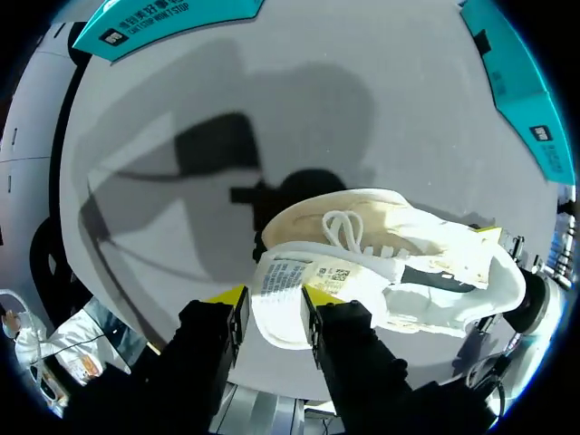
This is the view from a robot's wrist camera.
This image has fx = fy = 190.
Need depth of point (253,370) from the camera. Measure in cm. 24.6 cm
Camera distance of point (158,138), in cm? 19.7 cm
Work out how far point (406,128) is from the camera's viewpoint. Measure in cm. 15.9 cm
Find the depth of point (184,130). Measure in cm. 19.2 cm
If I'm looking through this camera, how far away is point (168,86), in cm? 18.3 cm
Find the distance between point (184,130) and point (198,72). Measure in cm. 8.4 cm
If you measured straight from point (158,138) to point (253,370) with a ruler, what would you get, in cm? 38.4 cm
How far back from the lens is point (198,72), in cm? 17.5 cm
